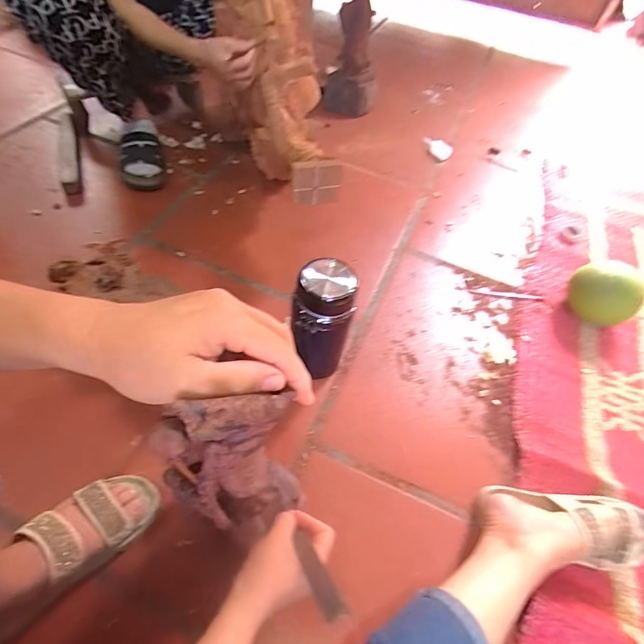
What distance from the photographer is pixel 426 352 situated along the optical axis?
2.547ft

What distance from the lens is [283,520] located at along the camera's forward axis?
1.457 ft

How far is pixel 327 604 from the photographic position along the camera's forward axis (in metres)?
0.37

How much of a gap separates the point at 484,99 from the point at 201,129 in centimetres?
101.5

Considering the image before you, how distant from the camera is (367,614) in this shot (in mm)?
518

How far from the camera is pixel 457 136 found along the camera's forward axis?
126.8cm

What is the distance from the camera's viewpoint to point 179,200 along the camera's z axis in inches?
37.98

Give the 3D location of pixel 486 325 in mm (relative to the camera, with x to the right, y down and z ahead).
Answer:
(335, 7, 830)

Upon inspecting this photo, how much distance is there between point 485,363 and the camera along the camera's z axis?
77.0cm

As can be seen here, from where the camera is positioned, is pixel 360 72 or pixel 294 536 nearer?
pixel 294 536

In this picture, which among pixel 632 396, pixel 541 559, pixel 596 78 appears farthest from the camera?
pixel 596 78

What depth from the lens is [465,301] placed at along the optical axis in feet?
2.83

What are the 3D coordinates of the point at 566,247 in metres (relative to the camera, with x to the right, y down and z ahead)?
(0.592, -0.182, 0.981)

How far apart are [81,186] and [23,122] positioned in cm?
35.6

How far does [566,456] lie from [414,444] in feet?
0.83

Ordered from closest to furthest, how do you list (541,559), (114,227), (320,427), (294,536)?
(294,536), (541,559), (320,427), (114,227)

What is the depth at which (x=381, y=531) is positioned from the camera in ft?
1.91

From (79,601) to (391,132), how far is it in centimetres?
122.6

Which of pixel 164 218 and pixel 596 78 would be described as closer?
pixel 164 218

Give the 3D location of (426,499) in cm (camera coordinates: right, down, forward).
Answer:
(15.6, 26.3, 61.3)

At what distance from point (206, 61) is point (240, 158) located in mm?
284

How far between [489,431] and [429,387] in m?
0.12

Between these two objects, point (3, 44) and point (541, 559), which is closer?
point (541, 559)
